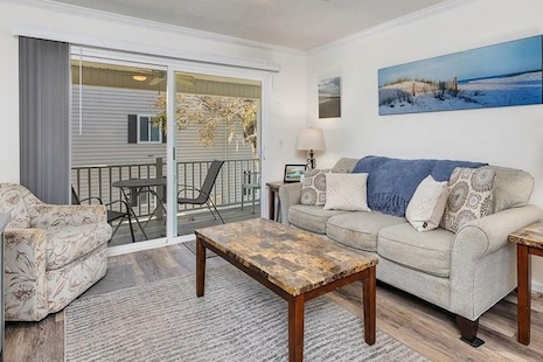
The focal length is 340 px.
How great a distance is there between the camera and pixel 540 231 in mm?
1893

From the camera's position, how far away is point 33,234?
7.65ft

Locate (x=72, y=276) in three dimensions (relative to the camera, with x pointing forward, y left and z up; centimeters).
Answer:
(259, 138, -66)

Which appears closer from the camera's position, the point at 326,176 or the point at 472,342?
the point at 472,342

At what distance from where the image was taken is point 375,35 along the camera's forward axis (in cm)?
360

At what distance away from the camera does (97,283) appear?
2.94m

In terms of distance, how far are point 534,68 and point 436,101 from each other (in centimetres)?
82

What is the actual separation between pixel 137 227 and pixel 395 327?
2897mm

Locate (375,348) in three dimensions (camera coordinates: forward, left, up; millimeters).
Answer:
(1921, -586, -924)

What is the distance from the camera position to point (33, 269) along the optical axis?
234 cm

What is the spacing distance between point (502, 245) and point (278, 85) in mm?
3302

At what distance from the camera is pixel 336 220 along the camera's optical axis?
9.31ft

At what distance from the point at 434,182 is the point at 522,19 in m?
1.43

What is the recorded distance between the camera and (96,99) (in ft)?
11.5

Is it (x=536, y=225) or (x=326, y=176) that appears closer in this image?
(x=536, y=225)

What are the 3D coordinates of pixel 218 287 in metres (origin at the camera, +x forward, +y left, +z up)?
(2.77, 0.39, -0.82)

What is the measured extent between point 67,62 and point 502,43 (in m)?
3.74

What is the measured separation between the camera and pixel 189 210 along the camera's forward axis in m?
4.22

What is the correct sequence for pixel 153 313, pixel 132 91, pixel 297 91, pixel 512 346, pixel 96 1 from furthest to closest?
1. pixel 297 91
2. pixel 132 91
3. pixel 96 1
4. pixel 153 313
5. pixel 512 346

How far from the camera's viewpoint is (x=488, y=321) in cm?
214

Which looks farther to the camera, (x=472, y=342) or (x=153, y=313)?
(x=153, y=313)

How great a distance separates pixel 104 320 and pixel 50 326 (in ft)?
1.01

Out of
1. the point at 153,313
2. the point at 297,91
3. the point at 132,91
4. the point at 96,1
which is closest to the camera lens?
the point at 153,313
